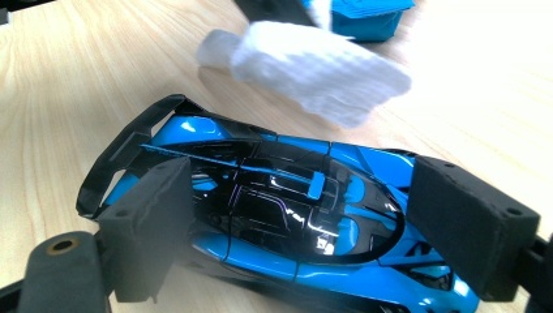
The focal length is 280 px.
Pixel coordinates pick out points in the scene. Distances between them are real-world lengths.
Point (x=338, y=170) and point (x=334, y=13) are thirteen centimetres apart.
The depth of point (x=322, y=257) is nine centimetres.
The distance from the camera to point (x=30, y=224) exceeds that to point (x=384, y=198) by four centimetres.
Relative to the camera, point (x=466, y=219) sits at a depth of seven centimetres.
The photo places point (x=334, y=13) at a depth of nineteen centimetres.
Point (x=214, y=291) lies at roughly eleven centimetres from the camera.
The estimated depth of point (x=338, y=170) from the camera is eleven centimetres.
